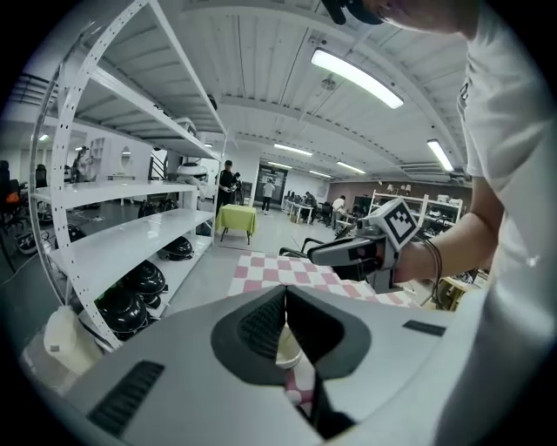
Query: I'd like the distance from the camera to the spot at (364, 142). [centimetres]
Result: 266.9 centimetres
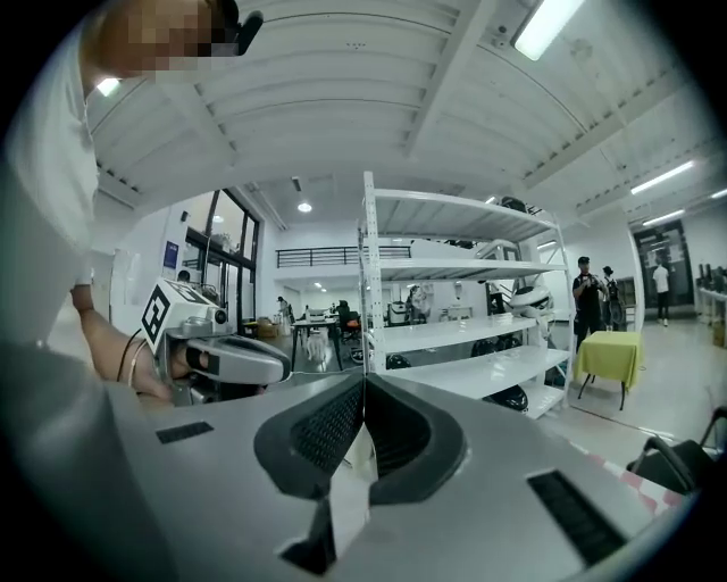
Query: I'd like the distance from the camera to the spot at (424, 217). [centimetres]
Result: 122.7 centimetres
